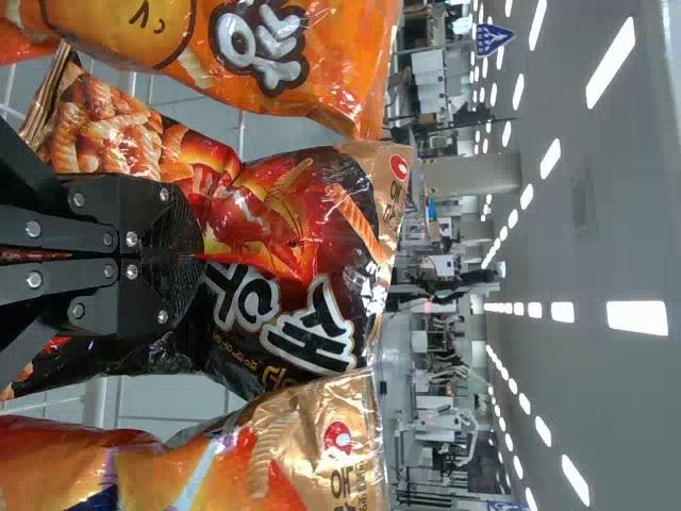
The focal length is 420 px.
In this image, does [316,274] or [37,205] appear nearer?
[37,205]

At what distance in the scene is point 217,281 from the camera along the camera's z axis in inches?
7.74

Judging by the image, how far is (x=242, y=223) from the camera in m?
0.203

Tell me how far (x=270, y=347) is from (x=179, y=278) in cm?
5.5

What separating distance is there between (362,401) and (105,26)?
227 millimetres

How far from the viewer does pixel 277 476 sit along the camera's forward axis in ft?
0.535

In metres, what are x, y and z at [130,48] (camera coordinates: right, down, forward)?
(-0.114, -0.109, 0.220)

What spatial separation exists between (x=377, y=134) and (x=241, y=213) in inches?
4.36

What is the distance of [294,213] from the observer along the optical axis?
197mm

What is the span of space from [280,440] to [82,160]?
0.496 feet

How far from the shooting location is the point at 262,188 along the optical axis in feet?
0.701

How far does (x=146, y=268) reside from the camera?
0.453 ft

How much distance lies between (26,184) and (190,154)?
12.6 cm

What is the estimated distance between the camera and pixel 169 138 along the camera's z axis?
8.46 inches

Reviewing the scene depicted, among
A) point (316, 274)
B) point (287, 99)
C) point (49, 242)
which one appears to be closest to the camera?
point (49, 242)

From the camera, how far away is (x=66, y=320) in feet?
0.344

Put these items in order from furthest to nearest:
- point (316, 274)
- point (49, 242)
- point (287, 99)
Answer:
point (287, 99) → point (316, 274) → point (49, 242)

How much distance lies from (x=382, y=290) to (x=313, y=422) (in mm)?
66

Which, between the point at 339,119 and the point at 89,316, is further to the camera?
the point at 339,119

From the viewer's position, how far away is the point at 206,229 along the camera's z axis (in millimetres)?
206

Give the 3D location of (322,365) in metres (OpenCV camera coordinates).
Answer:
(-0.010, 0.052, 0.192)

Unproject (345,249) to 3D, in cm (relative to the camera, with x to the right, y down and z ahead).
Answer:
(0.0, -0.2, 19.3)

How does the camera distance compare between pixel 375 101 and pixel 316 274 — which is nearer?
pixel 316 274
